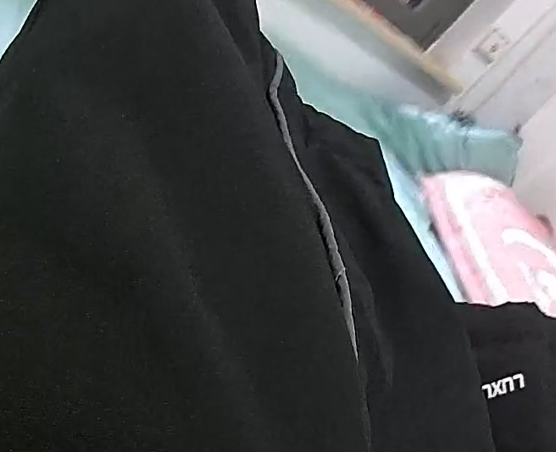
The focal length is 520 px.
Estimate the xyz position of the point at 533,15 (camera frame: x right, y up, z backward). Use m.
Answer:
(0.607, 0.547, -1.107)

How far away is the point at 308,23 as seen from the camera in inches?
39.21

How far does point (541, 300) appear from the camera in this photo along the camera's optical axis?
822 mm

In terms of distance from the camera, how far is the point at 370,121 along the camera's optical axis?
1078 millimetres

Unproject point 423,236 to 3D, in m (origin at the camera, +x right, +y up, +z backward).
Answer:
(0.266, -0.014, -0.938)

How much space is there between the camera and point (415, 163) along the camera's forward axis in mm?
1069

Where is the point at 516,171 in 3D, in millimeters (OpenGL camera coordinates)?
(585, 155, -1205)

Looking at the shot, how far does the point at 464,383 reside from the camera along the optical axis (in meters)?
0.179

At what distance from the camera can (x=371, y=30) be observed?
40.72 inches

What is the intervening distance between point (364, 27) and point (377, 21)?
0.036m

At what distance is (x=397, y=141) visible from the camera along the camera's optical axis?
1076mm

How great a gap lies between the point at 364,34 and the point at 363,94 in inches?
5.66

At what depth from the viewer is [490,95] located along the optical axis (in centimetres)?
121.5

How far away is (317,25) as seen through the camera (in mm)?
1008
